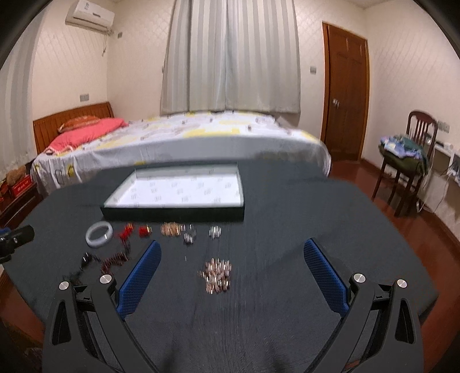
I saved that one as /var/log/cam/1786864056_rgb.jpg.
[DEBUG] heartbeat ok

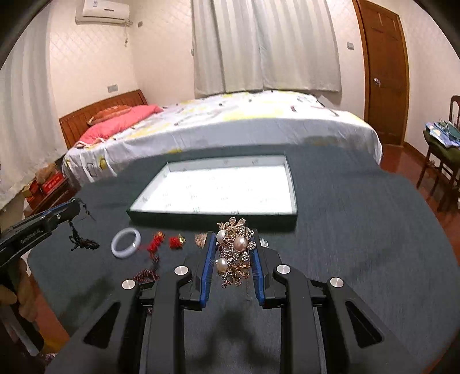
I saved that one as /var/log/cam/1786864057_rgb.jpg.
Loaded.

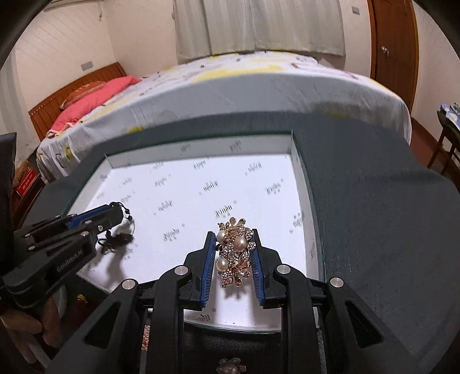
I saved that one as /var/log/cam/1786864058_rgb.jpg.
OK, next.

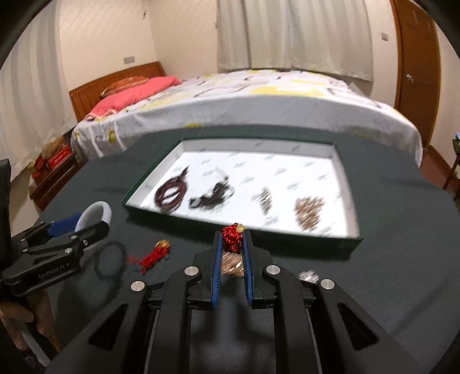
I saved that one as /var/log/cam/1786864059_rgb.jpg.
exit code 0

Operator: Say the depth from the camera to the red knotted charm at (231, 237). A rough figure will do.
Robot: 12cm
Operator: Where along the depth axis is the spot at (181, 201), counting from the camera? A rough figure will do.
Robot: 27cm
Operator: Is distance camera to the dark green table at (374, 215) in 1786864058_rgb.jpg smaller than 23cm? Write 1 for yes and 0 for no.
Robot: 1
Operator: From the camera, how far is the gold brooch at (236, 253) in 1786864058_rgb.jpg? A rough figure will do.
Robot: 11cm
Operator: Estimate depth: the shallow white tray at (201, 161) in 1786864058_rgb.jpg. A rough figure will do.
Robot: 24cm
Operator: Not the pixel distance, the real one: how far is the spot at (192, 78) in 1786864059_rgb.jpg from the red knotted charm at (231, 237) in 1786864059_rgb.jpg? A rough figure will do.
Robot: 219cm
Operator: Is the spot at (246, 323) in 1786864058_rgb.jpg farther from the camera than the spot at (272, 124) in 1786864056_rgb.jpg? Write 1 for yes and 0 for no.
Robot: 0
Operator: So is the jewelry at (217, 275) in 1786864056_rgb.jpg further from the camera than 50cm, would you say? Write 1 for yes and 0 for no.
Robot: 0
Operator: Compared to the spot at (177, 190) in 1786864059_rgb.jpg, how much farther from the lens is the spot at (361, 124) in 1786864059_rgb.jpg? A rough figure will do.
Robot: 11cm
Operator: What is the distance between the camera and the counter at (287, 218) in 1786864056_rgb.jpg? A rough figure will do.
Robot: 34cm
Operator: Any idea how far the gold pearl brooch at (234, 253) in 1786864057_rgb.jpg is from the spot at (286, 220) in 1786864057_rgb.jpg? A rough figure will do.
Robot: 17cm
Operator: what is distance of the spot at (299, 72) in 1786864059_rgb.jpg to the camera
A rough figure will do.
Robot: 129cm
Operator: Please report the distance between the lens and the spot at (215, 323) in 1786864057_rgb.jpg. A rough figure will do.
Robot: 17cm
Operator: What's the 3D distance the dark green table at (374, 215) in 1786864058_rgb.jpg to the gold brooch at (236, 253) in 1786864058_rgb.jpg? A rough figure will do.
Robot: 15cm
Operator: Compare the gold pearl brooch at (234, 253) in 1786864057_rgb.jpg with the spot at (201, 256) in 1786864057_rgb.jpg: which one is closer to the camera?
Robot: the spot at (201, 256) in 1786864057_rgb.jpg
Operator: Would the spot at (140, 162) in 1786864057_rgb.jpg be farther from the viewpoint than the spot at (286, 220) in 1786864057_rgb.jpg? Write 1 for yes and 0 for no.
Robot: 1
